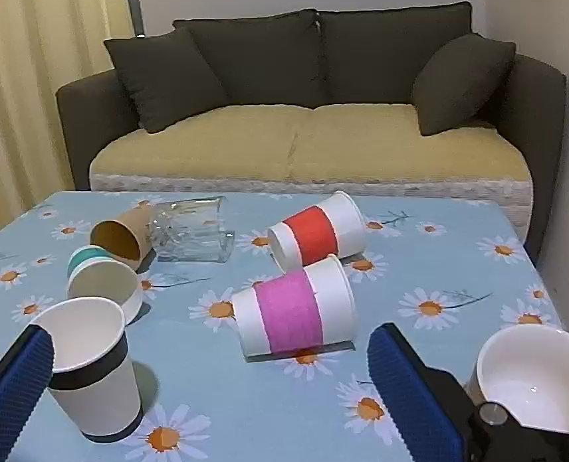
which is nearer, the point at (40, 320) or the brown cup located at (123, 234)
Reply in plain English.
Should be the point at (40, 320).
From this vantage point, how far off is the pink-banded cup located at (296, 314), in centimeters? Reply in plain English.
Depth: 30.6cm.
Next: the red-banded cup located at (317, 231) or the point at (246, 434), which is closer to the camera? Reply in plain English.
The nearer one is the point at (246, 434).
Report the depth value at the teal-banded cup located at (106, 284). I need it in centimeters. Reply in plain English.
That's 35.5cm.
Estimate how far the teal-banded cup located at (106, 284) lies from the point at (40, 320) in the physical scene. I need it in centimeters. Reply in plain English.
That's roughly 11.8cm.
